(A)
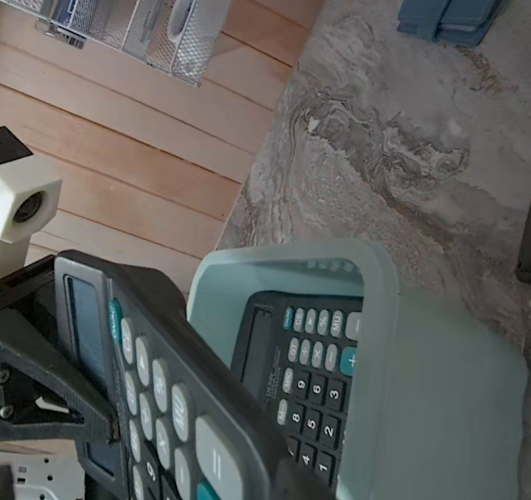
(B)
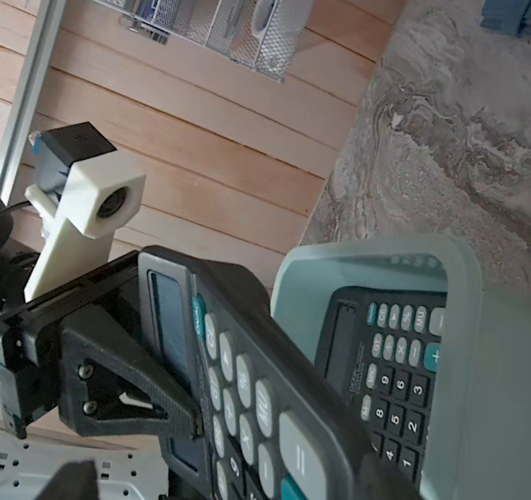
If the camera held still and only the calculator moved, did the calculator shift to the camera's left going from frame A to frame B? no
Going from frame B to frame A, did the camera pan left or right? right
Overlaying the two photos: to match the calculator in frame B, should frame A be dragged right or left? right
